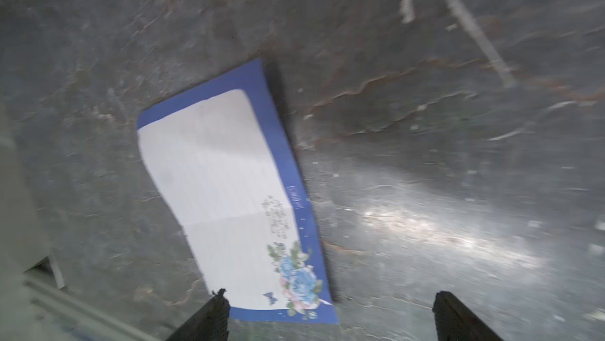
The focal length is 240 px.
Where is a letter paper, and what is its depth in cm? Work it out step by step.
Pixel: (220, 192)
Edges: (194, 87), (274, 320)
Span in the image = √((274 - 194)² + (320 - 87)²) = 246 px
Actual span ≈ 17.3 cm
Depth = focal length · actual span / span in the image = 240 · 17.3 / 246 = 16.9 cm
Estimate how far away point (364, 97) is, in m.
0.13
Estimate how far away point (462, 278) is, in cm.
14.2
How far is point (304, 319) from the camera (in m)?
0.18
